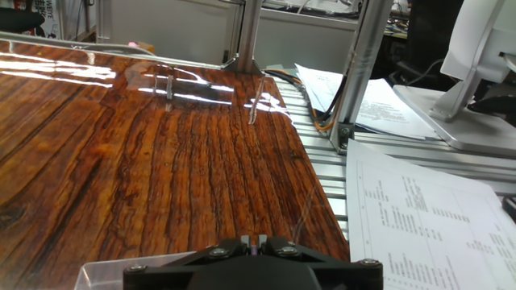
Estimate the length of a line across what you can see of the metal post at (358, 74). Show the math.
Actual size ≈ 3.1 cm
Endpoints: (348, 71), (369, 77)
Apparent size = √((369 - 348)² + (77 - 71)²) = 22 px
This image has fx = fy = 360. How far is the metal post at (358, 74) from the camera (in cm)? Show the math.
Depth = focal length · actual size / apparent size = 360 · 3.1 / 22 = 50.7 cm
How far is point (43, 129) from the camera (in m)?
0.454
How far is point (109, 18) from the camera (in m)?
1.987
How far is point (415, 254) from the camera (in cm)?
37.6
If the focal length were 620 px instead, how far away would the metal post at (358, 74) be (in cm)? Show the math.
Depth = focal length · actual size / apparent size = 620 · 3.1 / 22 = 87.4 cm
